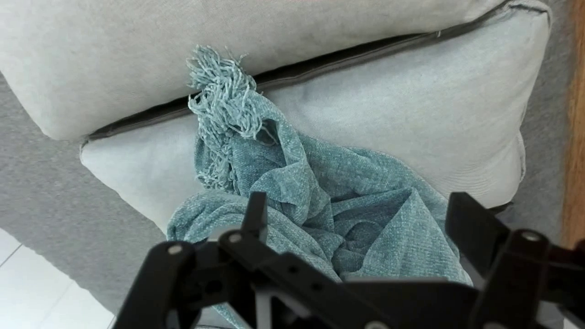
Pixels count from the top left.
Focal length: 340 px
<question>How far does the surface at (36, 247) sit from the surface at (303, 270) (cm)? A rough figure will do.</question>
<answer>It's about 135 cm.</answer>
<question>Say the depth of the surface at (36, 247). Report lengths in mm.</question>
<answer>About 1112 mm from the camera.</answer>
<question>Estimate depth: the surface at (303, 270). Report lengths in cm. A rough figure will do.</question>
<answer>The depth is 9 cm.</answer>
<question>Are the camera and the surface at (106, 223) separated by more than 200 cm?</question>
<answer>no</answer>
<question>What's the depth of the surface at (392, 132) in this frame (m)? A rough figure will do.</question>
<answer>Somewhere near 0.42 m.</answer>
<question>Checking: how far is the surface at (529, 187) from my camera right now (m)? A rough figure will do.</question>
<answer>That's 0.72 m.</answer>
